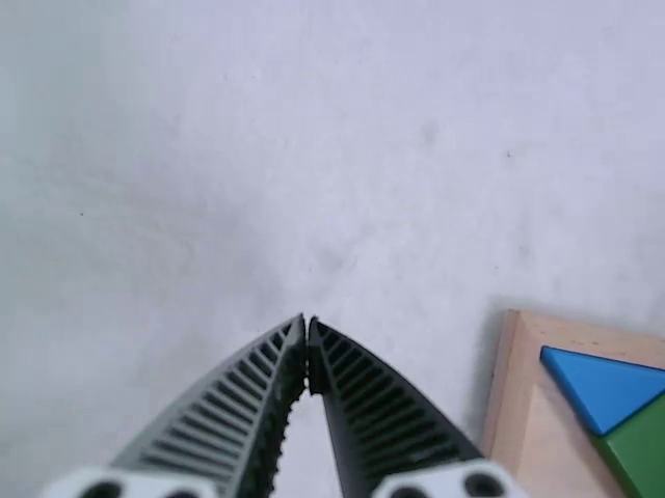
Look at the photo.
the spot at pixel 523,194 distance to camera:
16 cm
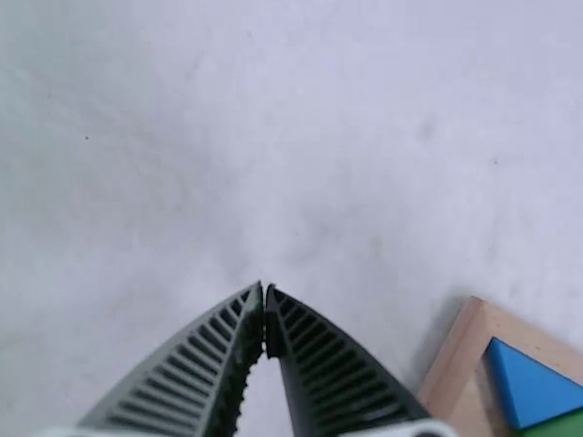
the spot at pixel 443,288 distance to camera:
16 cm
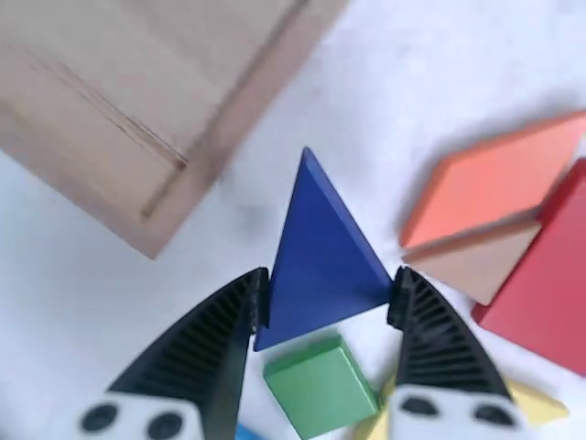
the spot at pixel 190,421 distance to camera:
7 cm
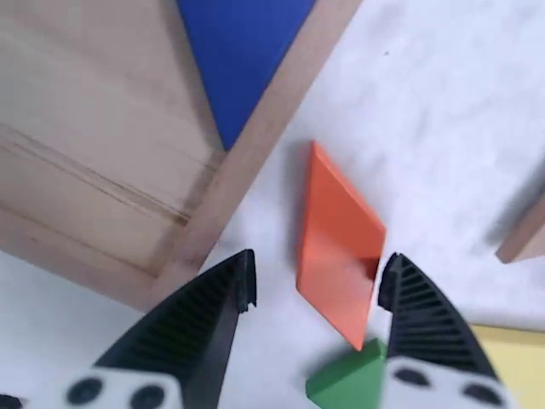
the spot at pixel 240,166 distance to camera:
11 cm
